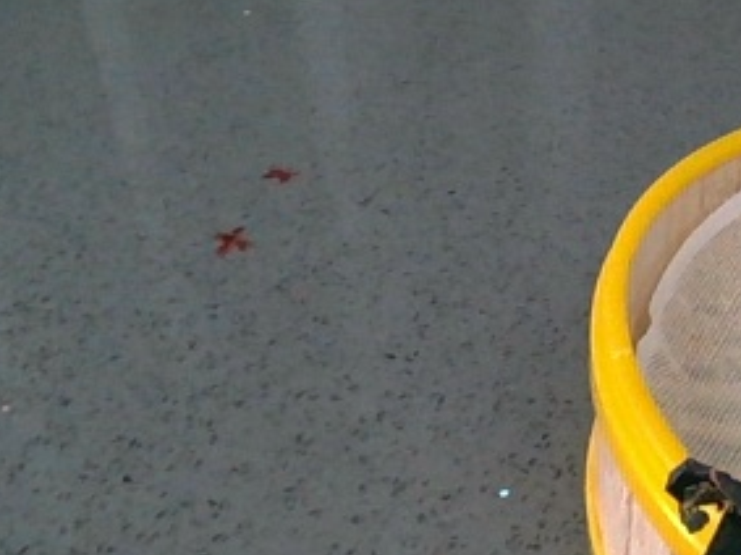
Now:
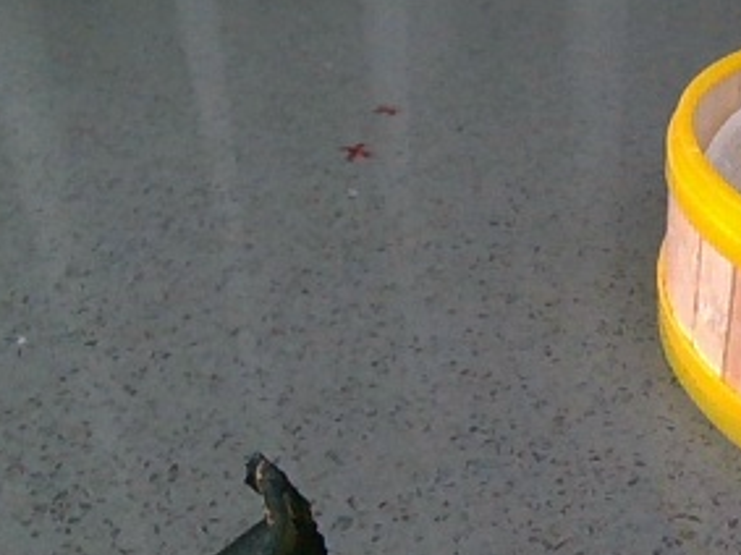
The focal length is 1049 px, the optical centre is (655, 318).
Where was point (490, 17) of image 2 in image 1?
[428, 29]
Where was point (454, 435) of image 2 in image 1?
out of view
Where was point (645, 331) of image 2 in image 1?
[570, 542]
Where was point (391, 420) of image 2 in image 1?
out of view
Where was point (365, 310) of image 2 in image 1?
[201, 511]
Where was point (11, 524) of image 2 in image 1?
out of view
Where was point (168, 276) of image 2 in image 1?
out of view
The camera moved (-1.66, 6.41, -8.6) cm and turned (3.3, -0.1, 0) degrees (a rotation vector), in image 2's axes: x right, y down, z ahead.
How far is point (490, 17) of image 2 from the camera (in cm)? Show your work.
Same point in image 1: (428, 29)
Lens distortion: small
Without the rotation = (428, 29) rotated by (-3.3, 0.1, 0) degrees = (433, 93)
Disparity in y = 93 - 17 = 76 px
Pixels from centre = 93 - 318 = -225 px
Depth = (focal length * move down - pixels from centre * move ahead) / disparity = (1049 * 6.41 - (-225) * (-8.6)) / 76 = (6724.09 - 1935) / 76 = 4789.09 / 76 = 63.0 cm
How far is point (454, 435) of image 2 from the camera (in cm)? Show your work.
Same point in image 1: out of view, so can't triangulate
Depth ~ 28.5 cm
